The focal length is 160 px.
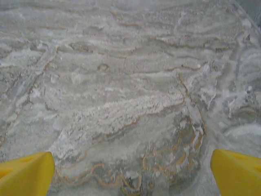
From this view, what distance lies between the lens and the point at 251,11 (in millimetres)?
264

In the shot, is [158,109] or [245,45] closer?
[158,109]

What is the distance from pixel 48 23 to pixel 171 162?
0.273 m

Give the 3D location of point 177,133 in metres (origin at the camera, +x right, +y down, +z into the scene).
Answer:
(0.047, 0.037, 0.162)

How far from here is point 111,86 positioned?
19.3 centimetres

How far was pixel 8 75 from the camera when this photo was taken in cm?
20.4

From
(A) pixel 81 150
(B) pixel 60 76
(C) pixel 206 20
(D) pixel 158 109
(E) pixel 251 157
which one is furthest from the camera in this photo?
(C) pixel 206 20

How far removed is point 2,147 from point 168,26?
0.860 ft

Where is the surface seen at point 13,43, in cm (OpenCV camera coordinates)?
(-17.4, -8.1, 23.4)

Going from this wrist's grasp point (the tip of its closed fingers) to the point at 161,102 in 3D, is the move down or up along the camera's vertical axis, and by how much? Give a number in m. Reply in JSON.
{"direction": "up", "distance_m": 0.030}

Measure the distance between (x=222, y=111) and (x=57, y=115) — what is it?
0.594 feet

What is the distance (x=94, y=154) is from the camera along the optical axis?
0.154 meters

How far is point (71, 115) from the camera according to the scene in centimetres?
17.5

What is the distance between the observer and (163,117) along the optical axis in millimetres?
171

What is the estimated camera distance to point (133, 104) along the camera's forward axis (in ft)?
0.589

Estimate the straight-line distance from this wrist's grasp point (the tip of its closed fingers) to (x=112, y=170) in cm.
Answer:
6.4

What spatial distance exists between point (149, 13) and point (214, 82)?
159 mm

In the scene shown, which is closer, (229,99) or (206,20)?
(229,99)

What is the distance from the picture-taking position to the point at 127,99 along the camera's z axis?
183 millimetres

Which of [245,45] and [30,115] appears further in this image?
[245,45]

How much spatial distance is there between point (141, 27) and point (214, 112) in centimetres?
16.3

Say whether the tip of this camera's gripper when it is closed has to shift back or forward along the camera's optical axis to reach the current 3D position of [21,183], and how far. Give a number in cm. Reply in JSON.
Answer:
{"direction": "back", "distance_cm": 2.5}

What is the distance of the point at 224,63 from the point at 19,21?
32.2cm

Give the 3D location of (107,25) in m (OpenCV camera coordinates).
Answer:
(-0.037, -0.115, 0.251)

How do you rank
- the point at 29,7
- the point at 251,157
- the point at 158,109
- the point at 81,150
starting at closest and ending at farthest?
the point at 251,157
the point at 81,150
the point at 158,109
the point at 29,7

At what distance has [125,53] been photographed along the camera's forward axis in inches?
8.64

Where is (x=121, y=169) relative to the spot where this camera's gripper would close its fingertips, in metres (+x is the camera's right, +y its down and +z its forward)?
(-0.010, 0.031, 0.053)
